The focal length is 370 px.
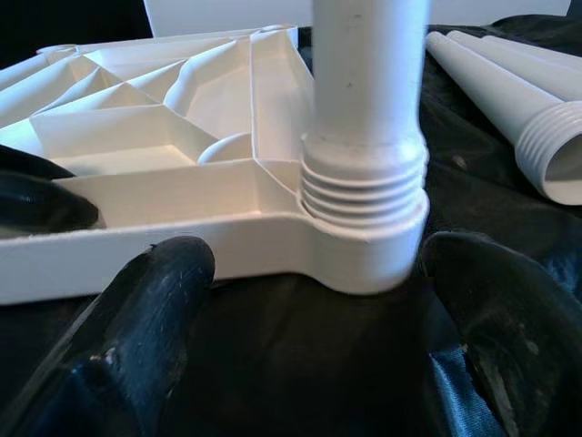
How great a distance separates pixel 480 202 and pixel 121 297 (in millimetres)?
159

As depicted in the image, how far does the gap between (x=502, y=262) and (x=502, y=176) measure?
0.139 metres

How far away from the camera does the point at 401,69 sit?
3.78 inches

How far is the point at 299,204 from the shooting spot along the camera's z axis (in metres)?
0.131

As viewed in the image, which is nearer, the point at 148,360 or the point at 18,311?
the point at 148,360

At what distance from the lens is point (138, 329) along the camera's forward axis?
0.060 m

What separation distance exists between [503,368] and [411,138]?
0.067 m

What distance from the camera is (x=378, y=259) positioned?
0.121 m

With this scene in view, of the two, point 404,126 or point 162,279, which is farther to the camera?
point 404,126

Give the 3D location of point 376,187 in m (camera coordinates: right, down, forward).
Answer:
(0.026, -0.008, 0.110)

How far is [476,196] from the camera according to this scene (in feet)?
0.567

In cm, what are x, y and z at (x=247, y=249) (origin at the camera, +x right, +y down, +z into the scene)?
(-1.6, 1.3, 13.3)

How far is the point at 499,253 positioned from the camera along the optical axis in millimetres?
75

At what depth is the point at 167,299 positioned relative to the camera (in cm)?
6.9

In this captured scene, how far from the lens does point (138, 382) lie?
0.060 m

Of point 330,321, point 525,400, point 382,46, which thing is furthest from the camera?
point 330,321

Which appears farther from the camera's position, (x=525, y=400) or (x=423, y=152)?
(x=423, y=152)

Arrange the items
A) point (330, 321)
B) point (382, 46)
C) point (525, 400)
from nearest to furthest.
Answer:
point (525, 400) → point (382, 46) → point (330, 321)

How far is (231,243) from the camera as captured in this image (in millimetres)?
130

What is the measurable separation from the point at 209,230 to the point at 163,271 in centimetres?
5.3

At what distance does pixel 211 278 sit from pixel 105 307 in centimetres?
3.5

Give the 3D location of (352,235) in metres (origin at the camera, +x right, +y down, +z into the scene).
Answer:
(0.020, 0.007, 0.117)
